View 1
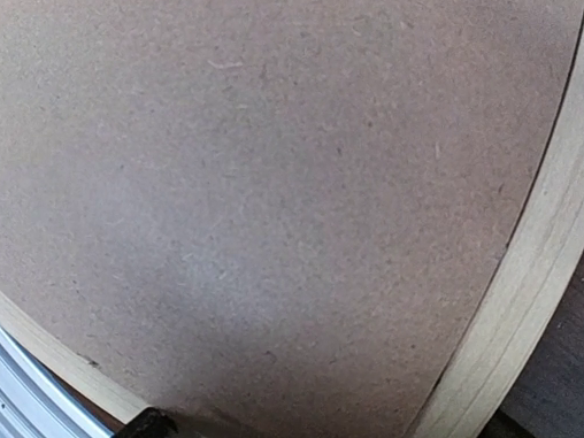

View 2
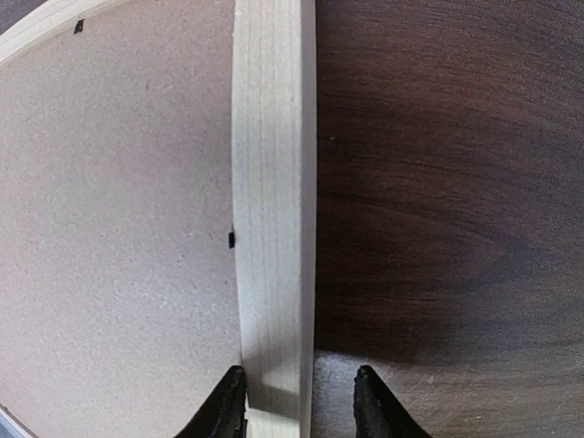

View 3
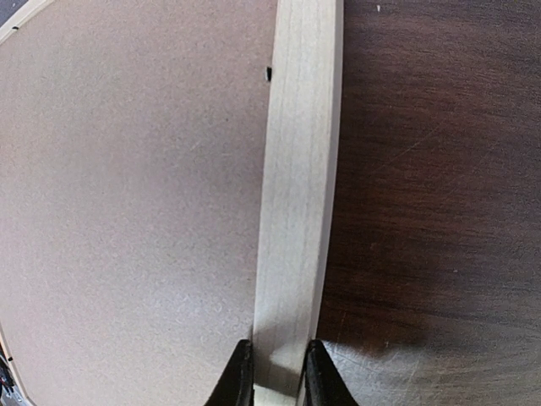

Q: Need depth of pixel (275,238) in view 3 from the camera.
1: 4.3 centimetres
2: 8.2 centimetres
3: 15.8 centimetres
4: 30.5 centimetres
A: 2: 8.2 centimetres
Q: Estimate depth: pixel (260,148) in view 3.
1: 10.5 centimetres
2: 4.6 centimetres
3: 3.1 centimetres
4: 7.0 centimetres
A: 1: 10.5 centimetres
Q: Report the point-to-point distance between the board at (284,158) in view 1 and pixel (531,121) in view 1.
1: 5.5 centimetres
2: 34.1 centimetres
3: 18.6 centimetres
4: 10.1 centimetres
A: 1: 5.5 centimetres
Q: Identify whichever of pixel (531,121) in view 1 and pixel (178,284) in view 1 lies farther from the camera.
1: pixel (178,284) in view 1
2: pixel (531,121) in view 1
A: 1: pixel (178,284) in view 1
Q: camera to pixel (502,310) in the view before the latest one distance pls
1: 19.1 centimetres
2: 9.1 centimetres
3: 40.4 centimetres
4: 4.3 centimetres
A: 2: 9.1 centimetres
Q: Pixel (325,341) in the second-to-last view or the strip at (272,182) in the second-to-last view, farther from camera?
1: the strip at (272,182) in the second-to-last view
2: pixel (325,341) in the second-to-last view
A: 2: pixel (325,341) in the second-to-last view
